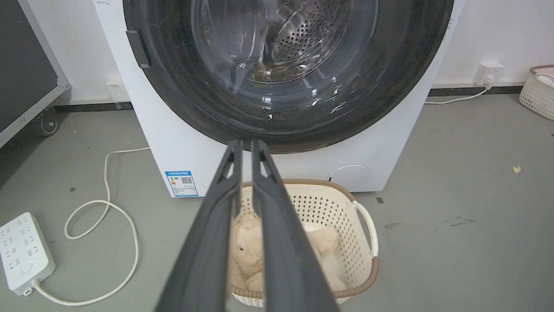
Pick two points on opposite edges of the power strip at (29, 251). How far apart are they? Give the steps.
Physical span ≈ 11.7 cm
Endpoints: (2, 263), (47, 245)
Span in the image = √((47 − 2)² + (263 − 245)²) = 48 px
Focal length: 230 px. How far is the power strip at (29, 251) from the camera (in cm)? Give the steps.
Depth = focal length × physical span / span in the image = 230 × 11.7 / 48 = 56.1 cm
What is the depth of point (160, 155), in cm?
57.2
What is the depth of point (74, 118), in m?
1.14
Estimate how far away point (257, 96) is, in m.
0.49
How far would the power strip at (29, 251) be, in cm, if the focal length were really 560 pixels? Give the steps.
Depth = focal length × physical span / span in the image = 560 × 11.7 / 48 = 136.5 cm
